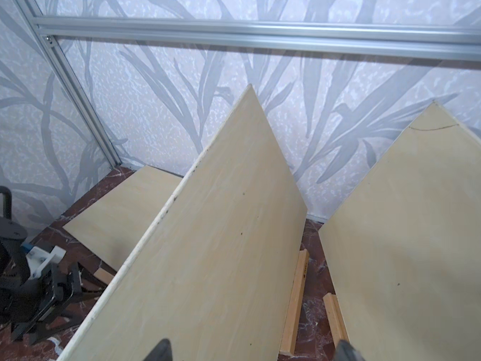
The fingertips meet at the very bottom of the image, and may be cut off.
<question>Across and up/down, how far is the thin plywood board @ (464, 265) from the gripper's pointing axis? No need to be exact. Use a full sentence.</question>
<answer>To center the thin plywood board @ (464, 265) on the tool axis, the gripper moves 9 inches to the right and 3 inches down.</answer>
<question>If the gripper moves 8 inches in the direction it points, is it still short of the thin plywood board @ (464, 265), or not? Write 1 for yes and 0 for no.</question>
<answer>0</answer>
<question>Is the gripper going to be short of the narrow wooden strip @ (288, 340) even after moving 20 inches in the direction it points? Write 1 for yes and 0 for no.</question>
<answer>0</answer>
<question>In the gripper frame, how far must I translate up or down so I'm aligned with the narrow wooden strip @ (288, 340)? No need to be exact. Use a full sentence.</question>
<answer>For the arm to point straight at the narrow wooden strip @ (288, 340), its up/down shift in the gripper frame is 12 inches down.</answer>
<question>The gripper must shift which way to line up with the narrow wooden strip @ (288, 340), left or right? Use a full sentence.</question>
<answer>To center on the narrow wooden strip @ (288, 340), the arm must translate right.</answer>
